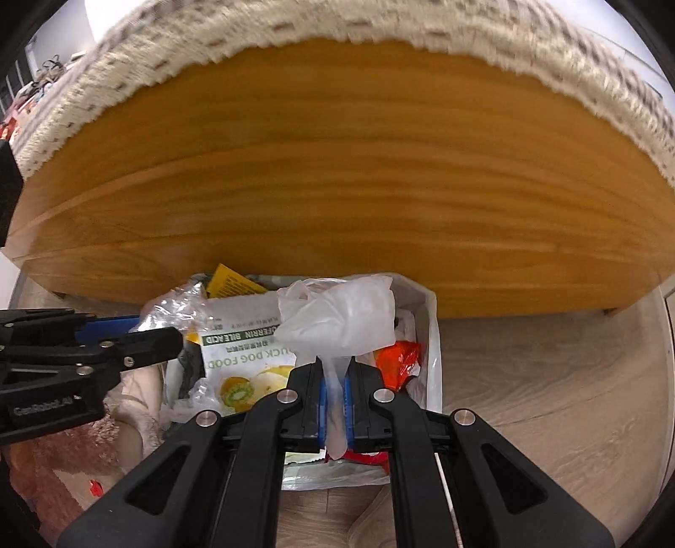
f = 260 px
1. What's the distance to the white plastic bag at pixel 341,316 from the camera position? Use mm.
109mm or so.
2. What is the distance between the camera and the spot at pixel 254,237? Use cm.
It's about 19.9cm away.
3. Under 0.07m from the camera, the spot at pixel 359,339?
no
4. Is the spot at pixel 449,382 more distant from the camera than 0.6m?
no
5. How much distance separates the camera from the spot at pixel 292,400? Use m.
I'd say 0.076m.
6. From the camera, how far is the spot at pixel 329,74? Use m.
It's 0.087m away.
